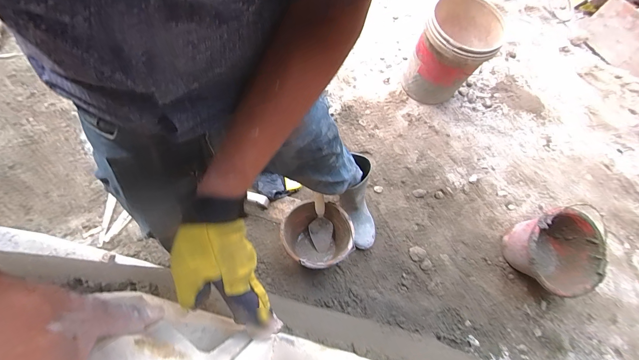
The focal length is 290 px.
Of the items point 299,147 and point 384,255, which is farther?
point 384,255

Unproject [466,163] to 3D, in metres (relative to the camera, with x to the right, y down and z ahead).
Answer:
(0.670, -0.073, 1.313)

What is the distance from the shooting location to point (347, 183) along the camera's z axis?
77.6 centimetres

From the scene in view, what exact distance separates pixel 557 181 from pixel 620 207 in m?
0.290

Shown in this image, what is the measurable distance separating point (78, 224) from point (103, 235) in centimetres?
12.2

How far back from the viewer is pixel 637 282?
113.5cm

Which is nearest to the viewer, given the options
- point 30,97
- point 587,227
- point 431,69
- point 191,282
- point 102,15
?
point 102,15

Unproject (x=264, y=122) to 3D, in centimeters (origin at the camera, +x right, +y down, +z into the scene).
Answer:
(-5.4, -5.7, 28.4)

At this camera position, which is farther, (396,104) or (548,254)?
(396,104)

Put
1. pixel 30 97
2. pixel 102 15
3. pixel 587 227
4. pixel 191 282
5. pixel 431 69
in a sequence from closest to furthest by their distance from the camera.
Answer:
1. pixel 102 15
2. pixel 191 282
3. pixel 587 227
4. pixel 431 69
5. pixel 30 97

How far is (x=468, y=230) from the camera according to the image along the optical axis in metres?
1.195

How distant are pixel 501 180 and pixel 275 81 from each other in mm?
1319

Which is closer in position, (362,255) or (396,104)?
(362,255)

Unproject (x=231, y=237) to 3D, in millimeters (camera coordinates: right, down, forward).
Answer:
(-92, 61, 301)

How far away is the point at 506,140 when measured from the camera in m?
1.394

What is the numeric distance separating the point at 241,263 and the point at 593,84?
199.2 cm

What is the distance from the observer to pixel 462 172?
130.0 centimetres

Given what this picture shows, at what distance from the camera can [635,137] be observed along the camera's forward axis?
130.3 centimetres

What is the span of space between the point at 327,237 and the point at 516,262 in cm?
70.3

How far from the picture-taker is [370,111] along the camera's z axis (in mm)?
1404

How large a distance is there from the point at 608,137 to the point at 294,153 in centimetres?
164.9

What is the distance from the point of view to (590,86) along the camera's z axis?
1475mm

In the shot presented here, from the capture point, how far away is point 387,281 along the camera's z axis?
108.4cm
